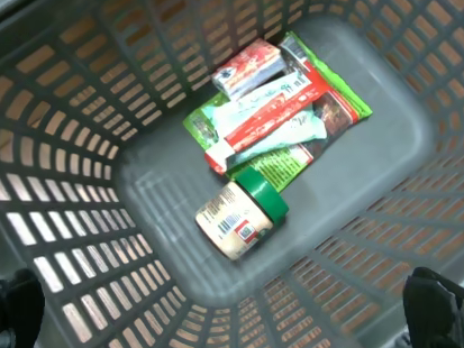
gripper advance to level with the barcode located at 228,223 ... 22.8 cm
finger-to-green packet located at 340,108 gap ... 36.7 cm
side offset from the jaws to the barcode located at 228,223 ... Right: 0.3 cm
